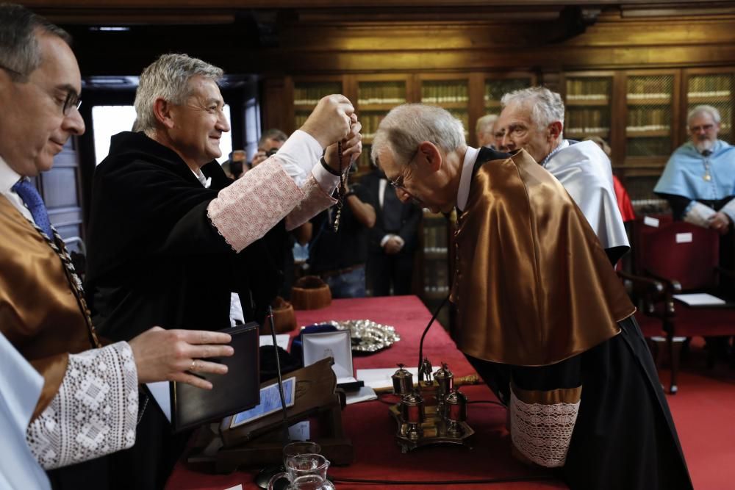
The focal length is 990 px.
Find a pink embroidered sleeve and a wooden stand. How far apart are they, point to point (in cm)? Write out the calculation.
Pink embroidered sleeve: at (253, 204), depth ≈ 193.4 cm
Wooden stand: at (270, 425), depth ≈ 197.8 cm
Offset in the image plane ≈ 44.2 cm
Depth offset = 197.8 - 193.4 = 4.4 cm
Straight-line distance = √(offset in the image plane² + depth offset²) = √(44.2² + 4.4²) = 44.4 cm
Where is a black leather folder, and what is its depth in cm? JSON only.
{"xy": [224, 385], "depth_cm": 185.5}
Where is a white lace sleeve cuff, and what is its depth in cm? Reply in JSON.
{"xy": [89, 409], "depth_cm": 161.0}
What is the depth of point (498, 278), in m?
2.018
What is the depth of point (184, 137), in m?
2.204
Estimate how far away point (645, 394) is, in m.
2.061
